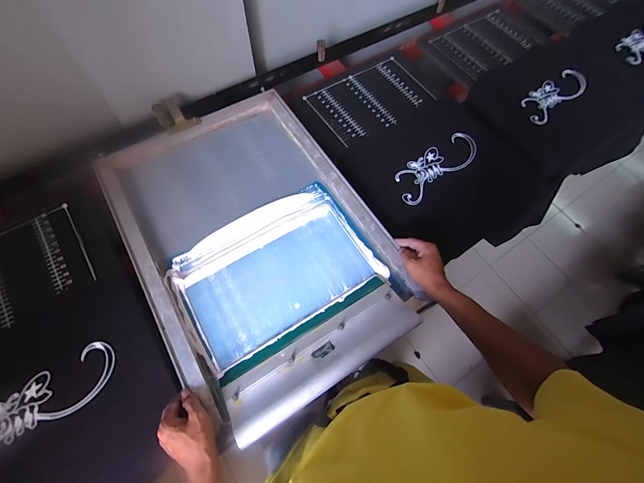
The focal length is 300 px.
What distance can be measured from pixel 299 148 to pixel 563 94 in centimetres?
77.8

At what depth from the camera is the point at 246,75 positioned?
789 millimetres

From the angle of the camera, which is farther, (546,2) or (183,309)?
(546,2)

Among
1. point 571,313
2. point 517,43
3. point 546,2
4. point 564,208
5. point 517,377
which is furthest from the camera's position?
point 564,208

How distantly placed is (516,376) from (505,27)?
1.056 metres

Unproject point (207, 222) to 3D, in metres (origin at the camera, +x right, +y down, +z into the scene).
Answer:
(-0.252, -0.041, 0.657)

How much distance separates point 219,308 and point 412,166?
0.556 meters

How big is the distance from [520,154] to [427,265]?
528 mm

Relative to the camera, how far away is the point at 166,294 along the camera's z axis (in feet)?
1.838

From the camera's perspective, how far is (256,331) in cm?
55.6

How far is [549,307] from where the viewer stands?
134.2 centimetres

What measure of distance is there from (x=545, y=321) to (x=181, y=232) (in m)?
1.517

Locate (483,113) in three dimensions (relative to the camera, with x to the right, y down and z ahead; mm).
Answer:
(468, -373, 865)

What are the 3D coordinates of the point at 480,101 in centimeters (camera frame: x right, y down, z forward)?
(46.5, -41.1, 87.4)

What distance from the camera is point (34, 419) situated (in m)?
0.501

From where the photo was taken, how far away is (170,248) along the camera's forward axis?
625 millimetres

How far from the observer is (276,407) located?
46.4cm

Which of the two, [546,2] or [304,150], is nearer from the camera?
[304,150]

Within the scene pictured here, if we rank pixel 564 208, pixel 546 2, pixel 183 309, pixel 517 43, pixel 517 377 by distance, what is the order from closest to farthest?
pixel 517 377 < pixel 183 309 < pixel 517 43 < pixel 546 2 < pixel 564 208

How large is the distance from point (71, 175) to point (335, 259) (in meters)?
0.726

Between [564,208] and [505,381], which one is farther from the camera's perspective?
[564,208]

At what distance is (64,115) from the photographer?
75.4 centimetres

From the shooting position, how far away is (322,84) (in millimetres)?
925
